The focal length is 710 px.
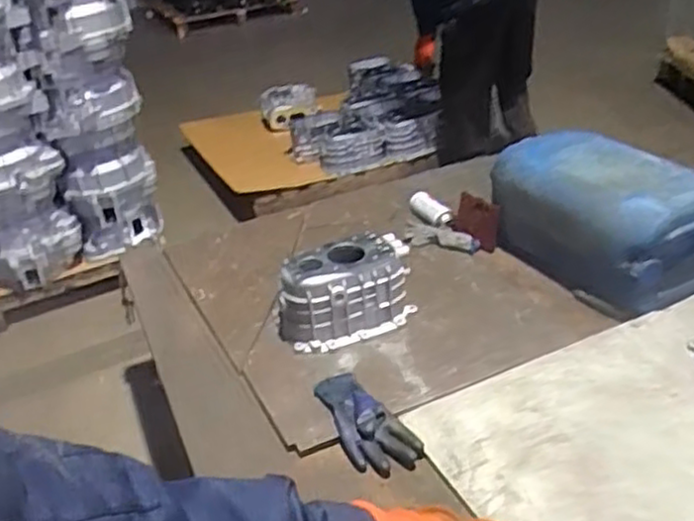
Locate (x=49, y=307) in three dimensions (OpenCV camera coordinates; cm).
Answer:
(-111.0, 17.5, 260.9)

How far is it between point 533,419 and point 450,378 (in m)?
0.176

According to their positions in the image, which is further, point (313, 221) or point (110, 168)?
point (110, 168)

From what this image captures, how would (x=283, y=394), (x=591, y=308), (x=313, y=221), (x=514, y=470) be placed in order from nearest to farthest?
(x=514, y=470) < (x=283, y=394) < (x=591, y=308) < (x=313, y=221)

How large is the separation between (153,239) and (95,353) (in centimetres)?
49.3

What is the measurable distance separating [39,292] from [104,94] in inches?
30.25

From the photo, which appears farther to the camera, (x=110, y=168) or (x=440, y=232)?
(x=110, y=168)

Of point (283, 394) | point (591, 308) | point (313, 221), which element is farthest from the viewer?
point (313, 221)

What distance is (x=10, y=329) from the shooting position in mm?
2525

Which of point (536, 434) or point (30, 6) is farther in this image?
point (30, 6)

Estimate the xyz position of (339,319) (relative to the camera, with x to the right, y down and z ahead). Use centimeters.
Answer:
(-1.7, 12.1, 147.5)

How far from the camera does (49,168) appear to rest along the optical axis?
243.7 centimetres

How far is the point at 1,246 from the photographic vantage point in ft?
7.978

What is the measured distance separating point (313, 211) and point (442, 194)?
0.363 m

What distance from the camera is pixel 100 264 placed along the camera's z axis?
261.3 cm

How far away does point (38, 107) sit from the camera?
7.742ft

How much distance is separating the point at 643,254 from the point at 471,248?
452 millimetres

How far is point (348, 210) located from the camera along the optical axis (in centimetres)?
204.5

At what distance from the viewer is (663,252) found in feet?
4.669

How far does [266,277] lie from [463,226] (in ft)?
1.720

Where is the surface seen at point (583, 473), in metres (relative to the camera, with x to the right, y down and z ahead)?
(0.381, 0.344, 1.176)

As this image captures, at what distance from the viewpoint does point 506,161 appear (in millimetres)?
1689

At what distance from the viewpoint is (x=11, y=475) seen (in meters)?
0.293
